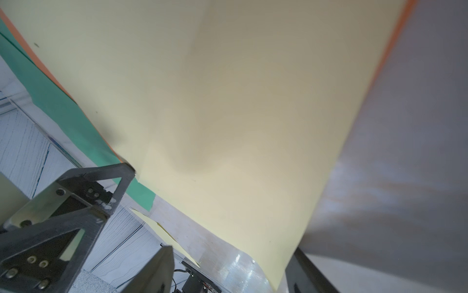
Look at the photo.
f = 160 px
To get the yellow paper seen at (220, 90) straight ahead of the gripper, up or down in its camera view? -> up
Could you work out how far sideways the hand has to go to line up with the yellow paper seen at (220, 90)? -> 0.4 centimetres to the left
please estimate depth for the yellow paper seen at (220, 90) -> about 5.5 centimetres
